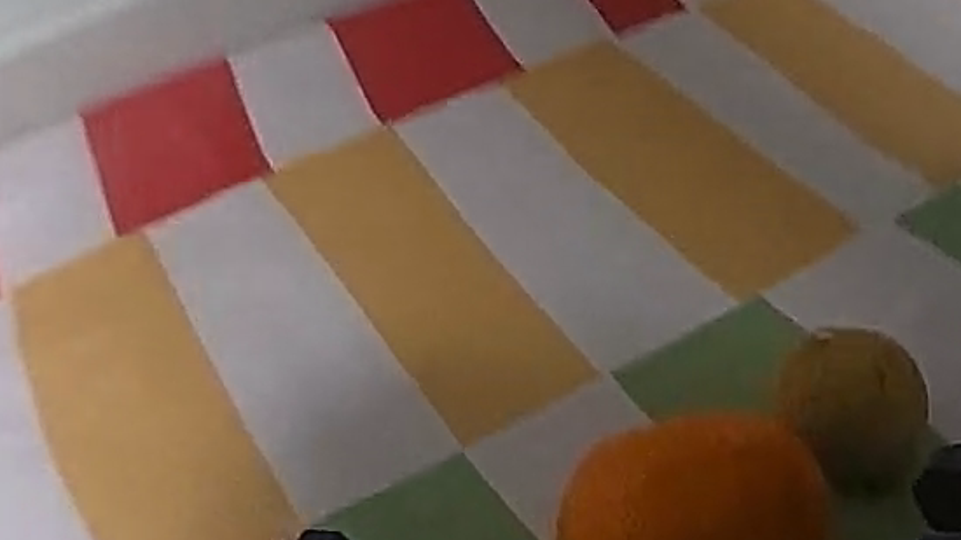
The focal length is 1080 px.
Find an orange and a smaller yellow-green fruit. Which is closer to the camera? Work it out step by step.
Orange: pixel (687, 523), depth ~ 14.2 cm
Smaller yellow-green fruit: pixel (851, 388), depth ~ 17.5 cm
Compare the depths: 14.2 < 17.5
Closer to the camera: orange
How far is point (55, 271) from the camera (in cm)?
23.6
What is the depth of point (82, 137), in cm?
25.5
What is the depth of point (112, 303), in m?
0.228
